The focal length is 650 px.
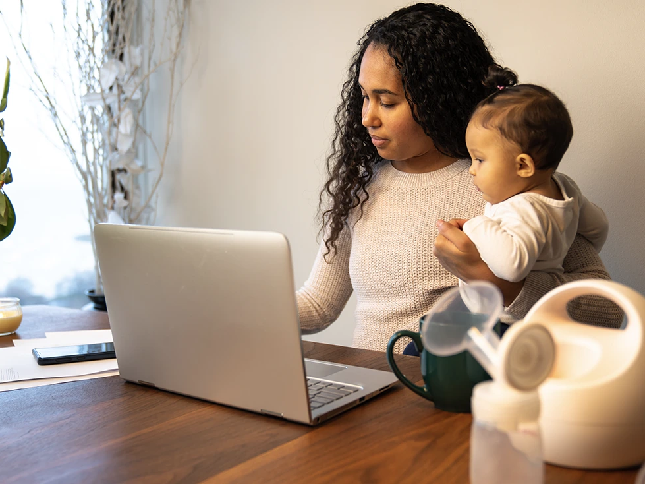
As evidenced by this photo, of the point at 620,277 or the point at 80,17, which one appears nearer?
the point at 620,277

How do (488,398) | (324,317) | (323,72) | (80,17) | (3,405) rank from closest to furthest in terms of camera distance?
(488,398) → (3,405) → (324,317) → (323,72) → (80,17)

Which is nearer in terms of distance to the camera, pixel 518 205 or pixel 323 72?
pixel 518 205

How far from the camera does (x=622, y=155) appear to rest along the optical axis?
5.55ft

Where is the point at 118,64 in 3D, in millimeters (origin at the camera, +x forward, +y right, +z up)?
(2681, -833, 724)

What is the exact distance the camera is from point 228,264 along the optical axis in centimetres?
79

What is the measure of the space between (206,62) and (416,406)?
2279 millimetres

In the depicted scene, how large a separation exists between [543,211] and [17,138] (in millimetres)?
2214

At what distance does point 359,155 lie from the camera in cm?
162

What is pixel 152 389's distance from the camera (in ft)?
3.14

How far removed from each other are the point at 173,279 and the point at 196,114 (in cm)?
214

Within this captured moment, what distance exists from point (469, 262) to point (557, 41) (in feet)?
2.93

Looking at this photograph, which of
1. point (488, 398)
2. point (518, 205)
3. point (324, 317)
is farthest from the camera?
point (324, 317)

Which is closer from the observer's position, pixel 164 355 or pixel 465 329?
pixel 465 329

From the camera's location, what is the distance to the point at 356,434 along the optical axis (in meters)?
0.75

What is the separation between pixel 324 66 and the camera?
2.36 meters

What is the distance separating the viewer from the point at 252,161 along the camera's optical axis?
2.67m

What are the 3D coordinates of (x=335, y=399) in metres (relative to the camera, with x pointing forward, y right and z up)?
(0.85, 0.02, -0.21)

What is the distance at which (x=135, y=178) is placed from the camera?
9.89ft

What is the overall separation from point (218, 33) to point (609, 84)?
1.65m

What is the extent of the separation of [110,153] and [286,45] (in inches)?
35.5

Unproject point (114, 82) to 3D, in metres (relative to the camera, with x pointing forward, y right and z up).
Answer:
(2.77, -0.88, 0.68)

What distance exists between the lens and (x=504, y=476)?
515mm
